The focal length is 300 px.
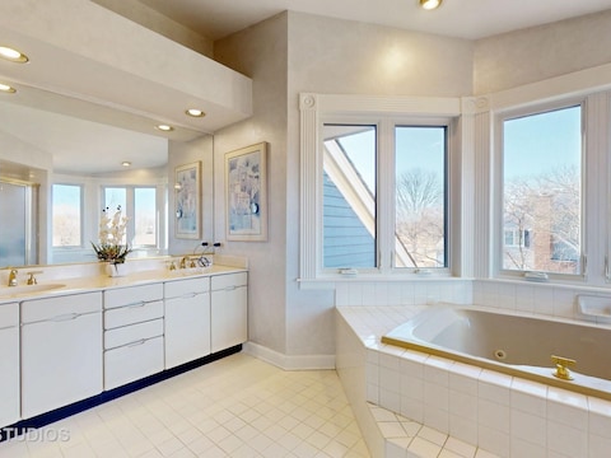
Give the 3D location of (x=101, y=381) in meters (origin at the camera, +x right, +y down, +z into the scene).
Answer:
(-1.27, 0.94, 1.83)

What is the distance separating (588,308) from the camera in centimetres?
218

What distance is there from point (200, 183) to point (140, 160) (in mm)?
555

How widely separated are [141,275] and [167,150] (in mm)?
1187

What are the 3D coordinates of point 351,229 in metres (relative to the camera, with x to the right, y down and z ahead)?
(0.40, 0.01, 2.68)

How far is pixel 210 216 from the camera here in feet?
9.72

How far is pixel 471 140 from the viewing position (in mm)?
2568

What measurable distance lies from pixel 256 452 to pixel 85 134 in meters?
2.51

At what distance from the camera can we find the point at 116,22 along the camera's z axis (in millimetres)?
1787

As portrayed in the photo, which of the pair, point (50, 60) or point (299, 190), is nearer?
point (50, 60)

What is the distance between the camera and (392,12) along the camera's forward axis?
2.34 metres

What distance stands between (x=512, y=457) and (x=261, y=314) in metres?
1.88

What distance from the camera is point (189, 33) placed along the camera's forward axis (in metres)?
2.75

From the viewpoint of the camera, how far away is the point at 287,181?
97.7 inches

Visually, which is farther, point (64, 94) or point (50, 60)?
point (64, 94)

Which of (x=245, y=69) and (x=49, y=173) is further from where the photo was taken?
(x=245, y=69)

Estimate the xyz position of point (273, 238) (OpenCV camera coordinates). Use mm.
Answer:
(-285, 81, 2575)

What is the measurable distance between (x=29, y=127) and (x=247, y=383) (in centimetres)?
238

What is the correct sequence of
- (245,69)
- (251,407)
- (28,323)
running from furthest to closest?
(245,69) > (251,407) > (28,323)

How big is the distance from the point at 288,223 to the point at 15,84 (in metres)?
2.03

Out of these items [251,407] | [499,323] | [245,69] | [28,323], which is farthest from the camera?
[245,69]

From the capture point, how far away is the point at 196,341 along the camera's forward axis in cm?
236

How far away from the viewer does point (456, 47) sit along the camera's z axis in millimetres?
2591
